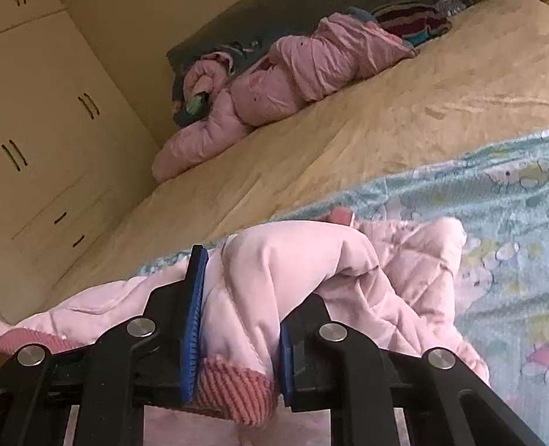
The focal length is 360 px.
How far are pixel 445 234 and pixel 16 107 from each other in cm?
264.6

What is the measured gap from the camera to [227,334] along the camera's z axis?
0.086 m

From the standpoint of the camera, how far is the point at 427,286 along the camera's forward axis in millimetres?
340

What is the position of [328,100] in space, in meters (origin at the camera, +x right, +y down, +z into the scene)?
(0.213, -0.464, 1.317)

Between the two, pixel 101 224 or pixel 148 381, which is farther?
pixel 101 224

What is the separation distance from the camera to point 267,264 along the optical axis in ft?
0.315

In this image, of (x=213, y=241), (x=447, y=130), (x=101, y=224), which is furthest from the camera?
(x=101, y=224)

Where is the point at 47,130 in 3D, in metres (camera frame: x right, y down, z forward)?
(-1.617, -0.619, 2.150)

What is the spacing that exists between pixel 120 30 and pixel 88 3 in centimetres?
42.6

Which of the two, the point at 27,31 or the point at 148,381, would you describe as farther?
the point at 27,31

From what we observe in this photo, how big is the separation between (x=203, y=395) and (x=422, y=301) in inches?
11.76

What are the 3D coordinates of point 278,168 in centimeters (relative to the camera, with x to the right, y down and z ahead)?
(1.3, -15.3, 101.5)

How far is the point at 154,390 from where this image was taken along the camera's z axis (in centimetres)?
6.9

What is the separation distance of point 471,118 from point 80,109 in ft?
8.803

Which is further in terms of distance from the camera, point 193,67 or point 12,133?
point 12,133

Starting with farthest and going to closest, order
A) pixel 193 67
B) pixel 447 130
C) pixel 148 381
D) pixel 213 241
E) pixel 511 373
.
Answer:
1. pixel 193 67
2. pixel 213 241
3. pixel 447 130
4. pixel 511 373
5. pixel 148 381

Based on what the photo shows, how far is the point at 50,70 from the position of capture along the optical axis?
7.213 feet

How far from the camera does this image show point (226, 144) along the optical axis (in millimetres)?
1596

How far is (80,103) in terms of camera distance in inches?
94.84

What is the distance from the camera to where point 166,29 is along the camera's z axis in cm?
225.1

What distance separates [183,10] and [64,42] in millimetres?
1127

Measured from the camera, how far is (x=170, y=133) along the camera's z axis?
289.4cm

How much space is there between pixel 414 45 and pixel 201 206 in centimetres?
99.5
